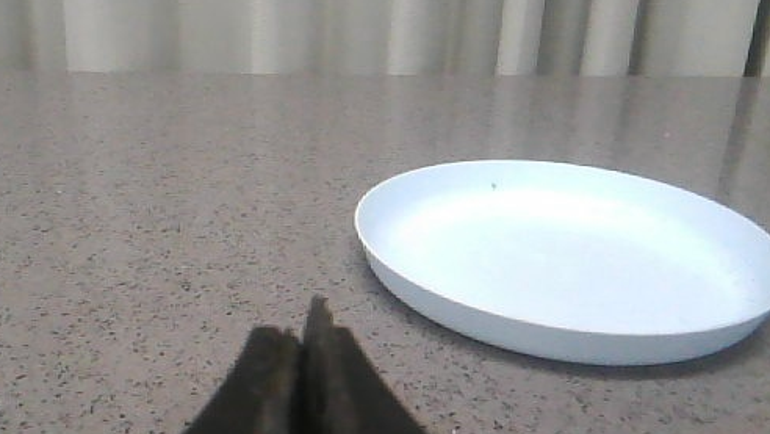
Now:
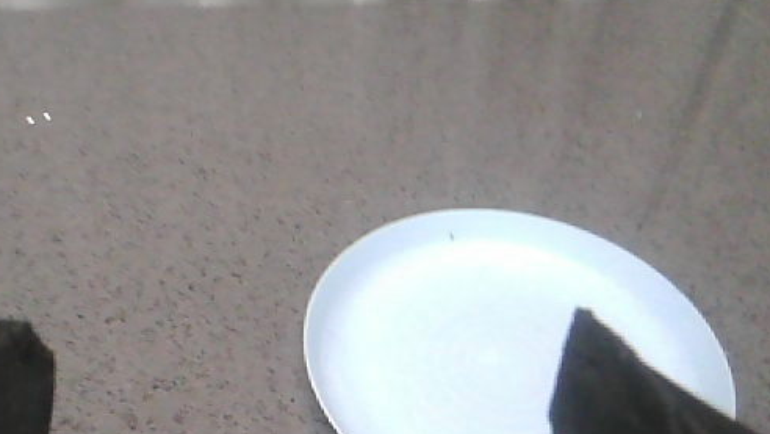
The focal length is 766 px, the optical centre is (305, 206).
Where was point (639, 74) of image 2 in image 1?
[664, 112]
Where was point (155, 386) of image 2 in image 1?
[208, 266]
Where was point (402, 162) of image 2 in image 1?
[443, 153]
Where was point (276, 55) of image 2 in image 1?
[321, 97]
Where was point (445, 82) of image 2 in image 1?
[480, 113]
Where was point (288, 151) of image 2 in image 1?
[334, 145]
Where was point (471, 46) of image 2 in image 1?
[503, 97]
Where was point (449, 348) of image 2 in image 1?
[498, 255]
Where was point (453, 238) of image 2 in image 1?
[496, 187]
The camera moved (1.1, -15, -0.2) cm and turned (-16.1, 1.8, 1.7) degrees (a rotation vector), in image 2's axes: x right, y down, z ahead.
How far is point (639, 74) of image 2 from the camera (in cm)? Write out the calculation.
Same point in image 1: (664, 112)
Lens distortion: small
Corrected for the turn = (664, 112) rotated by (16.1, -1.8, -1.7) degrees = (656, -129)
Shift in y = -129 − 74 = -203 px
Pixels from centre = -129 − 206 = -335 px
Depth = (focal length × move down − pixels from centre × move ahead) ÷ shift = (766 × (-15) − (-335) × (-0.2)) ÷ (-203) = (-11490 − 67) ÷ (-203) = -11557 ÷ (-203) = 56.9 cm
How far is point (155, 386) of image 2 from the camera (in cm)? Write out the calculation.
Same point in image 1: (208, 266)
Lens distortion: small
Corrected for the turn = (208, 266) rotated by (16.1, -1.8, -1.7) degrees = (180, 52)
Shift in y = 52 − 386 = -334 px
Pixels from centre = 52 − 206 = -154 px
Depth = (focal length × move down − pixels from centre × move ahead) ÷ shift = (766 × (-15) − (-154) × (-0.2)) ÷ (-334) = (-11490 − 30.8) ÷ (-334) = -11520.8 ÷ (-334) = 34.5 cm
